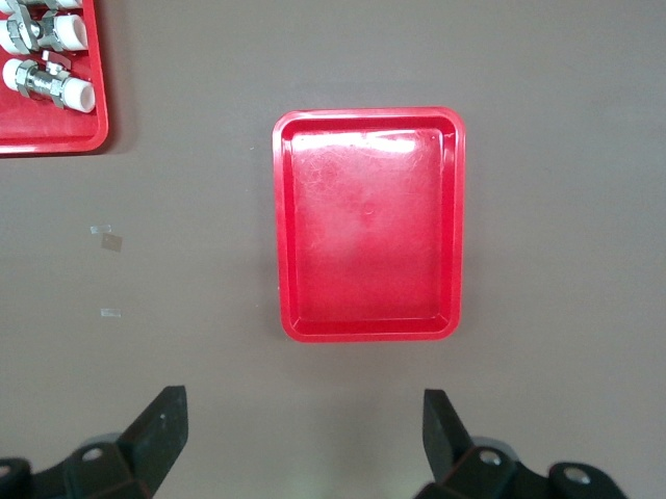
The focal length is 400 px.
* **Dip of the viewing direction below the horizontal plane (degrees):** 80
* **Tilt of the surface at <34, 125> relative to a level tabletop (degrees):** 0
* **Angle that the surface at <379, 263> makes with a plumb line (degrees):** 90
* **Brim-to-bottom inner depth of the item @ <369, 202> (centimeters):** 3
